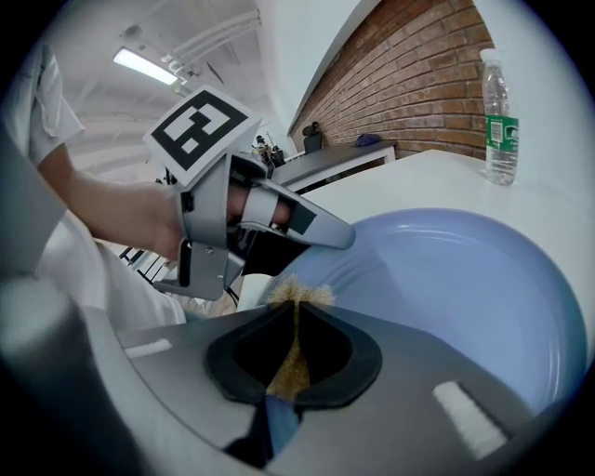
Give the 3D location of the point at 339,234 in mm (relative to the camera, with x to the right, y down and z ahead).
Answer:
(40, 2, 130)

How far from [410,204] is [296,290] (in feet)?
0.673

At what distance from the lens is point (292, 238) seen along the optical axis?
0.120m

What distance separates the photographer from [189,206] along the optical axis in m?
0.091

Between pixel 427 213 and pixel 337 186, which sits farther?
pixel 337 186

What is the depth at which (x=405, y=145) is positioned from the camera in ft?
1.907

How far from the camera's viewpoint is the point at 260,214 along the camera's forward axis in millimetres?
113

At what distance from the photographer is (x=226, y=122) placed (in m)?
0.084

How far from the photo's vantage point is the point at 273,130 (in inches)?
154.39

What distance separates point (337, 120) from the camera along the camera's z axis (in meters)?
1.135

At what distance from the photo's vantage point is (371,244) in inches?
5.10

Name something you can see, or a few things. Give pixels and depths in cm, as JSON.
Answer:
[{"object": "golden-tan sponge", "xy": [296, 291], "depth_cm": 10.5}]

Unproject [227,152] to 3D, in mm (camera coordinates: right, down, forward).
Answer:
(-51, -57, 86)

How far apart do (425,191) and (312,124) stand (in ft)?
6.675

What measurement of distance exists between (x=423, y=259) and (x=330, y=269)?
0.293ft

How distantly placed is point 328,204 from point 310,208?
0.176 m

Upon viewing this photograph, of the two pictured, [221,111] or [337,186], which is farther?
[337,186]

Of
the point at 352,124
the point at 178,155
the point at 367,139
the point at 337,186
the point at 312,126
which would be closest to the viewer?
the point at 178,155
